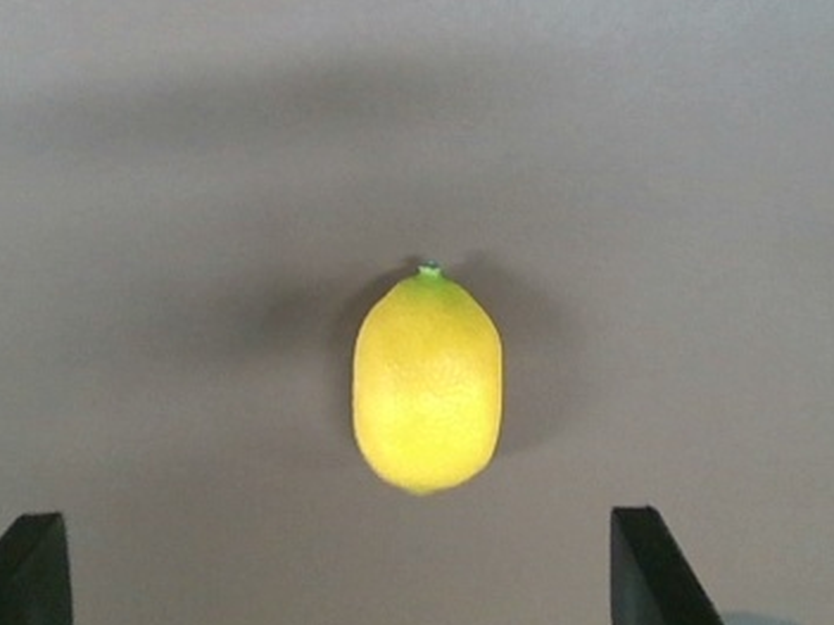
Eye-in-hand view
the lemon @ x=426, y=348 horizontal offset from tool tip: 0.02 metres to the right
the lemon @ x=426, y=348 offset from the jaw tips along pointing direction: 0.18 metres
